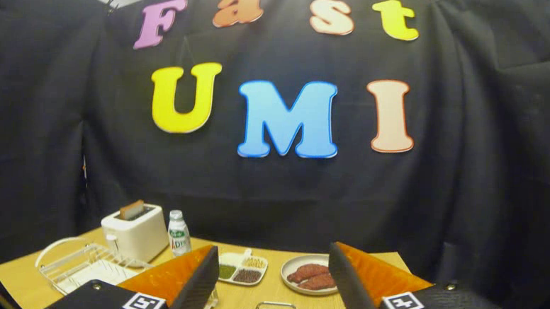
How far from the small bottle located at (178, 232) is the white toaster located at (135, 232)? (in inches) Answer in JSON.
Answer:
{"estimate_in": 4.9}
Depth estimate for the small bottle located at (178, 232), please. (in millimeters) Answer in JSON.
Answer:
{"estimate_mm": 560}
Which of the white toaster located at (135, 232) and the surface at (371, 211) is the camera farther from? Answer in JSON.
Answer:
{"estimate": "surface at (371, 211)"}
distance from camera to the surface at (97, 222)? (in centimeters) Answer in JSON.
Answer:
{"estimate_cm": 85.7}
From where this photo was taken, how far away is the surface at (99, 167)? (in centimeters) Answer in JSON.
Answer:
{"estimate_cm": 84.8}
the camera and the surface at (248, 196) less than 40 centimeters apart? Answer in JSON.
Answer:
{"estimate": false}
